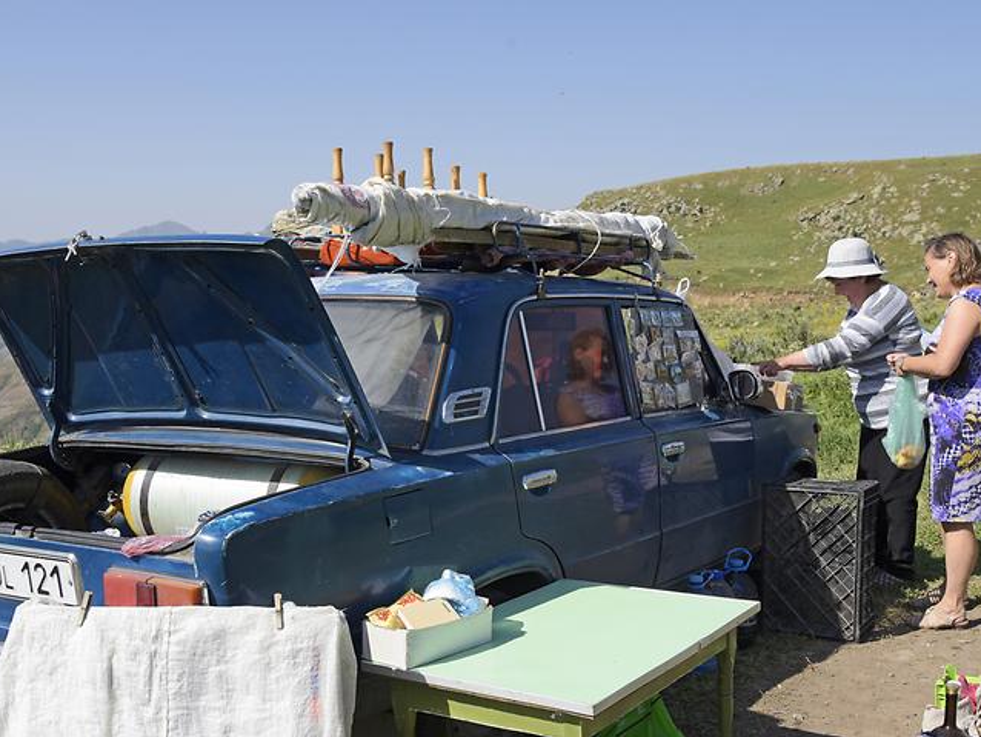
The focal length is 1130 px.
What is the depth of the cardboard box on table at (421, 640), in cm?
342.6
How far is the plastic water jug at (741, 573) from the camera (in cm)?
589.5
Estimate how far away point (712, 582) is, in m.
5.547
